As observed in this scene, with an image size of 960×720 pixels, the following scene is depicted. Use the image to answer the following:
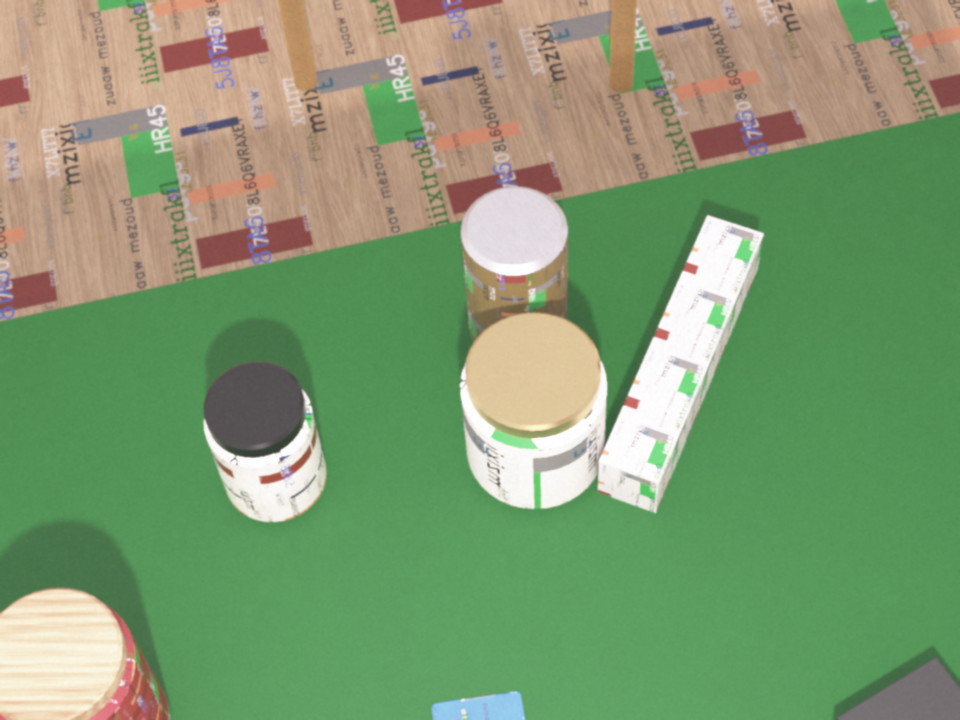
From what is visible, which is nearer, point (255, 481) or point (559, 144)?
point (255, 481)

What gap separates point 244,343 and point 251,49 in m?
1.057

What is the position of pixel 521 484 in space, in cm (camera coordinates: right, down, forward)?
(2.6, 7.7, 111.3)

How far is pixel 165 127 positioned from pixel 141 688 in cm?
124.7

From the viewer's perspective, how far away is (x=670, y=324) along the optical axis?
1.160 metres

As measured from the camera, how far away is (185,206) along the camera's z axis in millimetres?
2087

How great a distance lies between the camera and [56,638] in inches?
38.38

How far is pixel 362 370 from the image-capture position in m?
1.204

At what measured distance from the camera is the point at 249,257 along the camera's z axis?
2.047 metres

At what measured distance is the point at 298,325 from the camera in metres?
1.224

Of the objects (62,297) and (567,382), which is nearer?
(567,382)

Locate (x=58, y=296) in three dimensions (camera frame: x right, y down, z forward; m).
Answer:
(-0.477, -0.072, 2.031)

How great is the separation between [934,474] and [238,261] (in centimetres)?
107.6

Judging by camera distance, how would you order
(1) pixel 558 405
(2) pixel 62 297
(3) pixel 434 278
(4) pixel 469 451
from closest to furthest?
1. (1) pixel 558 405
2. (4) pixel 469 451
3. (3) pixel 434 278
4. (2) pixel 62 297

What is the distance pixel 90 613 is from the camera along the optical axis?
0.981 meters

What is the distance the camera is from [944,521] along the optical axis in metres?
1.132

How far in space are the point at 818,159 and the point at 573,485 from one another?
1.058ft

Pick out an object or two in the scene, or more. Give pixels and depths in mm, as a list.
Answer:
- box (679, 365): 1144 mm
- jar (264, 441): 1064 mm
